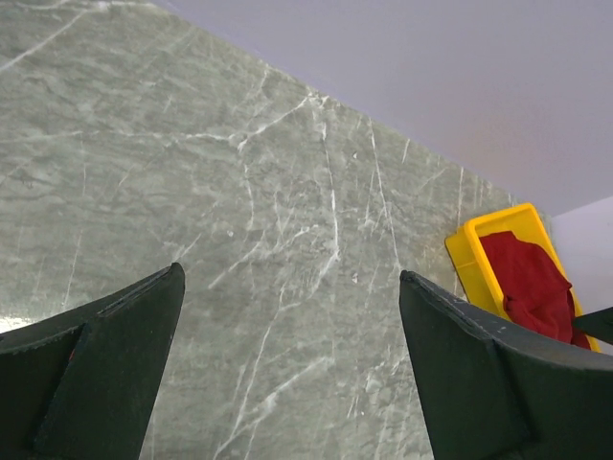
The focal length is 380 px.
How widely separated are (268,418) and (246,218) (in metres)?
0.212

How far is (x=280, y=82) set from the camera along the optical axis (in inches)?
21.13

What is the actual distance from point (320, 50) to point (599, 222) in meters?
0.744

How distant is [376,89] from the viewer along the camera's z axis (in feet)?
1.910

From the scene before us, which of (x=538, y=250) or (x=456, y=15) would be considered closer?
(x=456, y=15)

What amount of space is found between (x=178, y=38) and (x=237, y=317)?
0.350 m

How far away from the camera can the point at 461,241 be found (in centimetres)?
59.5

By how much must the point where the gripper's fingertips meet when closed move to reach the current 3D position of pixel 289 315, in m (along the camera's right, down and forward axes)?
(-0.011, 0.076, 0.273)

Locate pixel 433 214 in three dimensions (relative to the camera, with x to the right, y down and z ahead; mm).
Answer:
(217, -31, 635)

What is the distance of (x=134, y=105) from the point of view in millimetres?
403

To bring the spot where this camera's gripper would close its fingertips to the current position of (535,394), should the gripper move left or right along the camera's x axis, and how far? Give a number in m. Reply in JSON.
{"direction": "right", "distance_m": 0.043}

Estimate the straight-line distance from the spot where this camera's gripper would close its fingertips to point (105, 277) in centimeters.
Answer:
25.3

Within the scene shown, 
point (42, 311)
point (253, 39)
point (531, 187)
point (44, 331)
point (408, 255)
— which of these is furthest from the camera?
point (531, 187)

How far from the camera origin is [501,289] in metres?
0.554

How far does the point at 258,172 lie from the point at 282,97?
0.138 m

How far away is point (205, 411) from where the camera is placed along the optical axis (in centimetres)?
34.1

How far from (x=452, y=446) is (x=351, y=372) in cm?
36.6

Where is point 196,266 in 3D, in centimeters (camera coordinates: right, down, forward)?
(-11.0, 3.5, 38.2)

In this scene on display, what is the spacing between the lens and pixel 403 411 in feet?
1.522

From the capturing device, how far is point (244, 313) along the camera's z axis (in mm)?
393

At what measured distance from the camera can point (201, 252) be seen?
0.389 metres

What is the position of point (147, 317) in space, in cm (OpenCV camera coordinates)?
(-4.9, 2.6, 11.5)

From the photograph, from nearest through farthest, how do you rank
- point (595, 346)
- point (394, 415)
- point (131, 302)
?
point (131, 302)
point (394, 415)
point (595, 346)

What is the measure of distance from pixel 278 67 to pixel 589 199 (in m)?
0.761

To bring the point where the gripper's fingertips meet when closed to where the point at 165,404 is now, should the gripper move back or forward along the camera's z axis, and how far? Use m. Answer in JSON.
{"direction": "forward", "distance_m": 0.177}

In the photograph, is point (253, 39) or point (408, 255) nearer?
point (253, 39)

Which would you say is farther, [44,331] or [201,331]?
[201,331]
